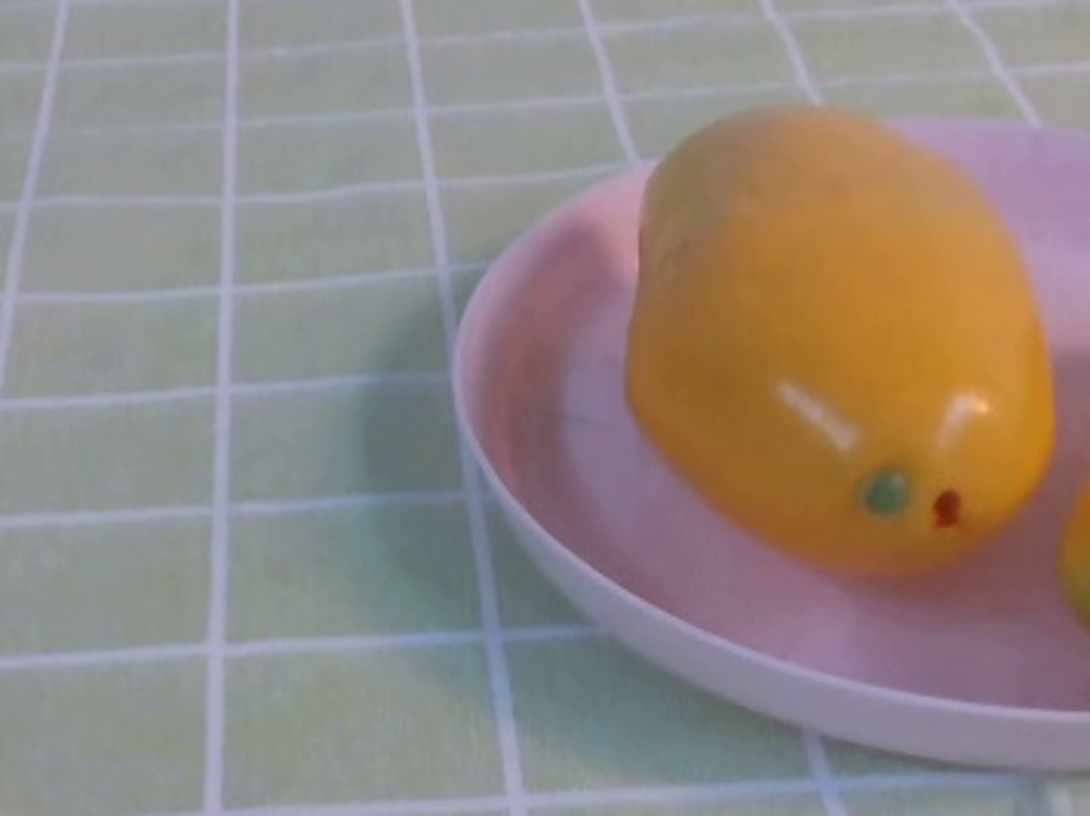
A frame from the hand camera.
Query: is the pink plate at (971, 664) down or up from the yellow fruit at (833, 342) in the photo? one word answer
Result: down
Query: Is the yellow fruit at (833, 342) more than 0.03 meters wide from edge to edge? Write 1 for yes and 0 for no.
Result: 1
